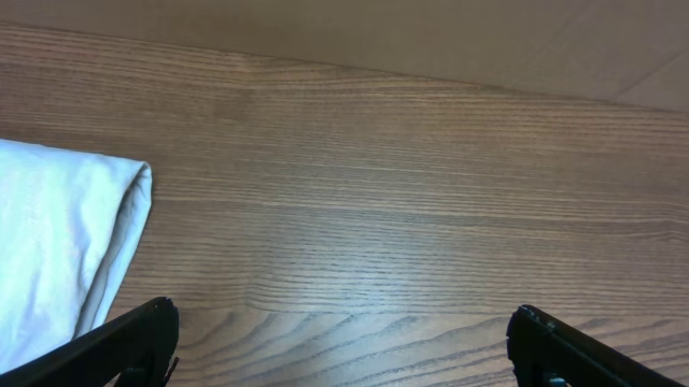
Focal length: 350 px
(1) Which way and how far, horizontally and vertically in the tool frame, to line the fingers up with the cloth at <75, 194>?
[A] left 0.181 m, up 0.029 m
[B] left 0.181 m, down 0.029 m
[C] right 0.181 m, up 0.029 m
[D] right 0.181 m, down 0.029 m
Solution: B
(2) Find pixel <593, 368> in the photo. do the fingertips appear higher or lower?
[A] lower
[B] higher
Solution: B
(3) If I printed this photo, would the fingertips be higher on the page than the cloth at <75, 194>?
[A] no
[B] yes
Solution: A
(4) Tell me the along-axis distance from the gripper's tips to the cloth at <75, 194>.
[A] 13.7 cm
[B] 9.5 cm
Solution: A
